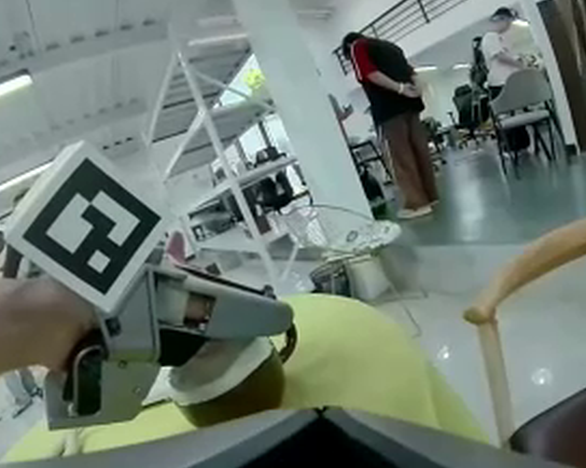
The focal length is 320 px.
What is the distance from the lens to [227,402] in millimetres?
238

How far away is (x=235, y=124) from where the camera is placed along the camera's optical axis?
2.321 m

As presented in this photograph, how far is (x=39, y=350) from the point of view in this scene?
16.9cm

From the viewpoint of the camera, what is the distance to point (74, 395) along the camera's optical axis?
175mm

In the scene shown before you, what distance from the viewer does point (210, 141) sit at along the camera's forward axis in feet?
8.207

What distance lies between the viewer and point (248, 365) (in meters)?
0.247

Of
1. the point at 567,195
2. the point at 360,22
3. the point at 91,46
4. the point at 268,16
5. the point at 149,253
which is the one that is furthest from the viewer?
the point at 360,22

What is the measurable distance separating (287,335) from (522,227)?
1.516m

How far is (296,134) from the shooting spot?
6.230ft

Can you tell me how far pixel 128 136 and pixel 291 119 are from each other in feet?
12.782

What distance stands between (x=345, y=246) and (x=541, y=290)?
0.966 metres

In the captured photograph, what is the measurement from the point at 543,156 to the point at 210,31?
18.637ft

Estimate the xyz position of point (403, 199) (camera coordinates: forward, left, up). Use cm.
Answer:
(229.3, -81.1, 25.9)

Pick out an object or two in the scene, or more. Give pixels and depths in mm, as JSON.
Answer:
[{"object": "cup", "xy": [216, 380], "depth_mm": 240}]

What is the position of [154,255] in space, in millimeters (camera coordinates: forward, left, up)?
(178, 79, -12)

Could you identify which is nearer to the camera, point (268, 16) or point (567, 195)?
point (567, 195)

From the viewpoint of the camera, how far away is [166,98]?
2.270m

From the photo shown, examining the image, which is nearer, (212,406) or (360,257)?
(212,406)
